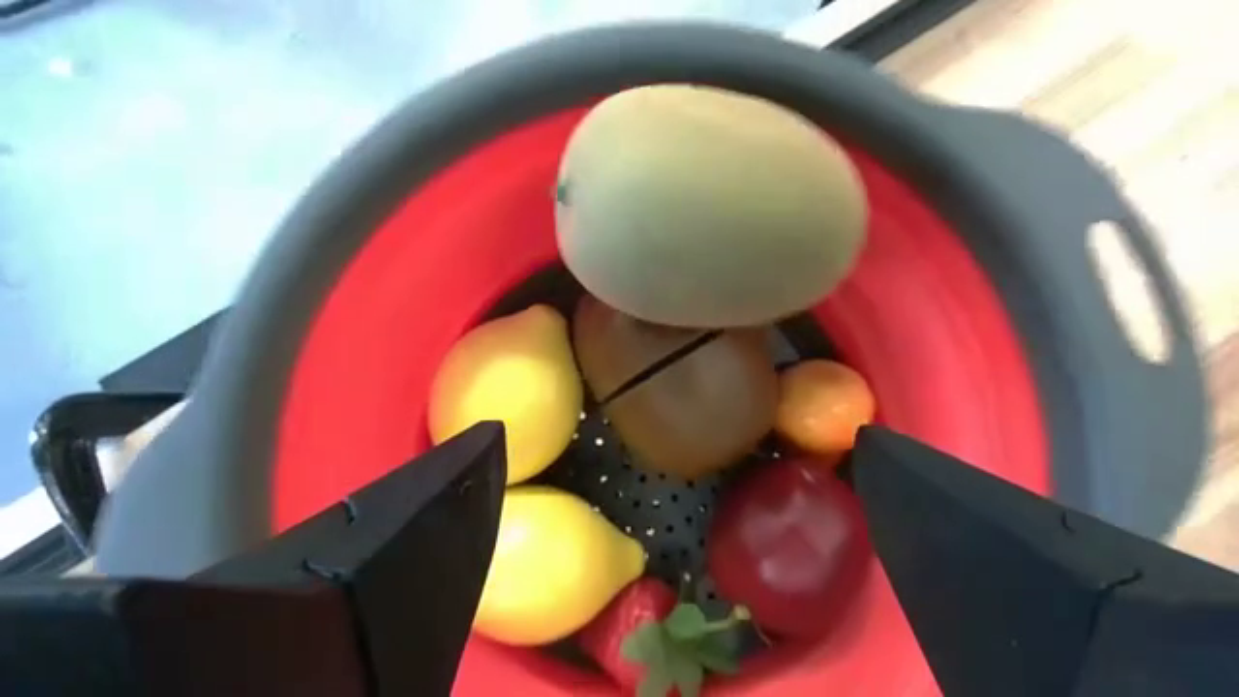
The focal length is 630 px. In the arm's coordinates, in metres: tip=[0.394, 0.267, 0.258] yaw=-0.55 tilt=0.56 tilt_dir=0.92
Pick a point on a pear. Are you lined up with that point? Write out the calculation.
Pear: at (506, 378)
Going straight down, the gripper lands at: (646, 472)
Offset right in the image ~ -0.038 m
Offset up in the image ~ 0.025 m
Image right, in the arm's axes = (cos(yaw), sin(yaw)) = (cos(-0.55), sin(-0.55)) = (0.853, -0.523)
Image up, in the arm's axes = (-sin(yaw), cos(yaw)) = (0.523, 0.853)
Move = offset right * image right + offset up * image up = -0.038 * (0.853, -0.523) + 0.025 * (0.523, 0.853) = (-0.019, 0.041) m
New position = tip + move = (0.394, 0.267) + (-0.019, 0.041) = (0.375, 0.308) m
Length of the move = sqrt((-0.019)**2 + 0.041**2) = 0.045 m
Lined up (within 0.02 m)? 0.045 >= 0.02, so no
